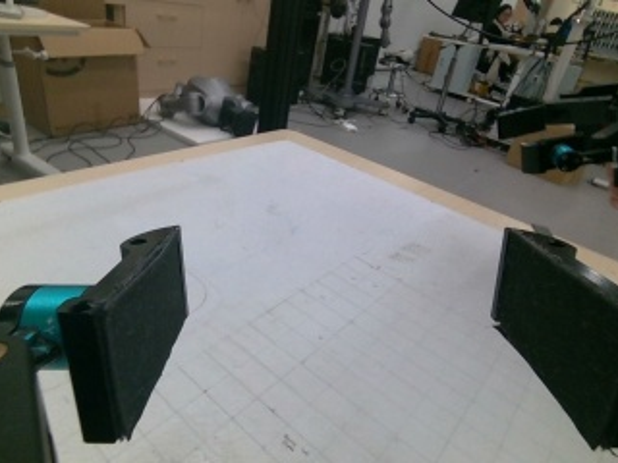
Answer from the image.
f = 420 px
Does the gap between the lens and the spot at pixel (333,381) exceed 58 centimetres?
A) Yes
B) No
B
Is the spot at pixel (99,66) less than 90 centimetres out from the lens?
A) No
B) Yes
A
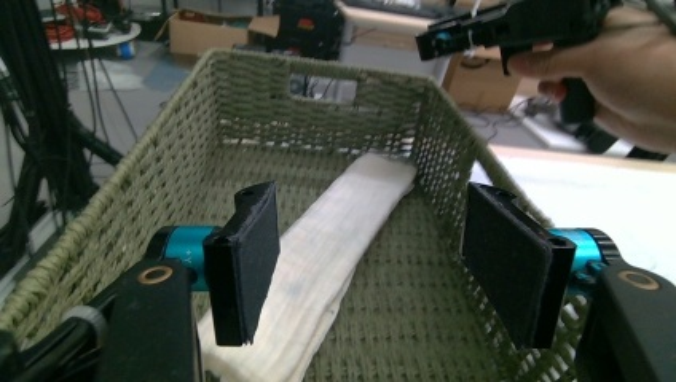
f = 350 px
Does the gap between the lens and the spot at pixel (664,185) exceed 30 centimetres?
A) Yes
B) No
A
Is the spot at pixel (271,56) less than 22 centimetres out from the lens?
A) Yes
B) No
B
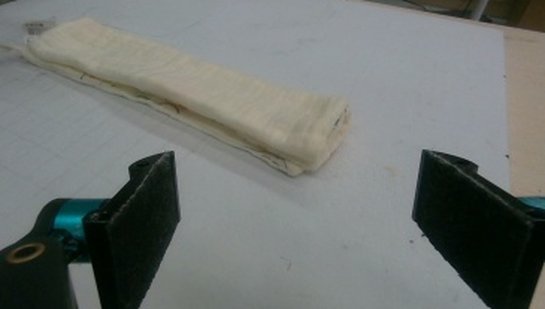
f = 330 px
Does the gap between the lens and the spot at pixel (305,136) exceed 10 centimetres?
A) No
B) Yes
B
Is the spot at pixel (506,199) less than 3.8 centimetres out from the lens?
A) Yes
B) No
B
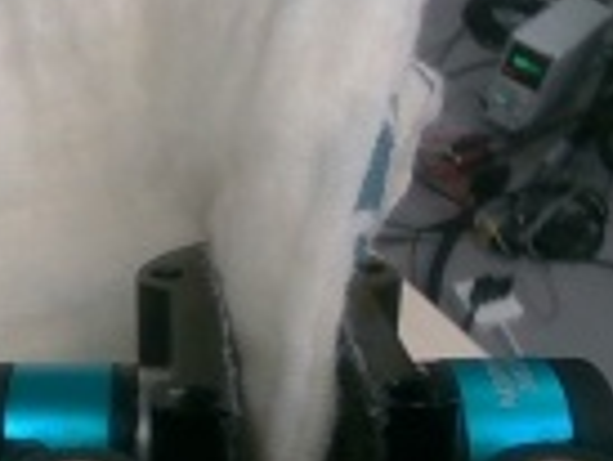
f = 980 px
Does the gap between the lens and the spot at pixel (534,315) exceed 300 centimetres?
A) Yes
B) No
B
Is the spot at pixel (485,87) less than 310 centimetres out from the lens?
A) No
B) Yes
B
